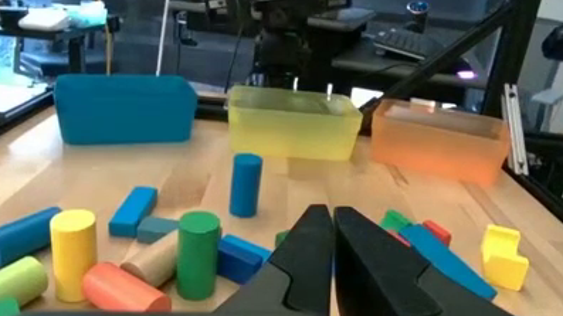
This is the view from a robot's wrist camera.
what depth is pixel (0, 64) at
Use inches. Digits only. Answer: 118.4
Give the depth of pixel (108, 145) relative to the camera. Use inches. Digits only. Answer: 24.2
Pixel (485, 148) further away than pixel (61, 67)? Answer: no
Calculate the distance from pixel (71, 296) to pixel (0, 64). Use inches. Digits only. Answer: 128.4
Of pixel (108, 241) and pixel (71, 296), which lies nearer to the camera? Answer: pixel (71, 296)
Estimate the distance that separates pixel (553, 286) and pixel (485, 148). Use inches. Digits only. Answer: 9.1
